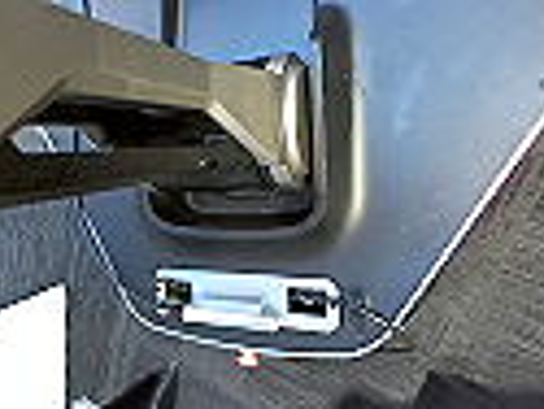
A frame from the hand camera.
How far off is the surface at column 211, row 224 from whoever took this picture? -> The surface at column 211, row 224 sits about 43.3 centimeters away.
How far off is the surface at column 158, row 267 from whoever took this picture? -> The surface at column 158, row 267 sits about 46.3 centimeters away.
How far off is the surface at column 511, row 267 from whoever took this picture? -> The surface at column 511, row 267 sits about 60.1 centimeters away.
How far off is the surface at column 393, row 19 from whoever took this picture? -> The surface at column 393, row 19 sits about 36.6 centimeters away.
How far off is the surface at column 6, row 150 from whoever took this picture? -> The surface at column 6, row 150 sits about 12.3 centimeters away.
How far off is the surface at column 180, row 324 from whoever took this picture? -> The surface at column 180, row 324 sits about 44.6 centimeters away.
